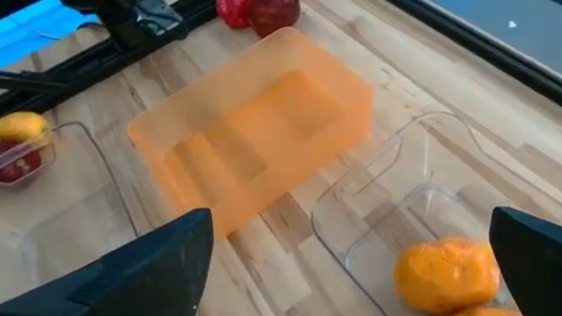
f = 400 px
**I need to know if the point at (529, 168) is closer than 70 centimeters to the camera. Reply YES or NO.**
YES.

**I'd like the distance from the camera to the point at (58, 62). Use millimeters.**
747

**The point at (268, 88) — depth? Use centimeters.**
58.0

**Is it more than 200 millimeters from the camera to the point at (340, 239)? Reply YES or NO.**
YES.

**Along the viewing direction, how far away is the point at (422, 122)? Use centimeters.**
48.1

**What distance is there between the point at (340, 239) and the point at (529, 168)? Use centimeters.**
22.3

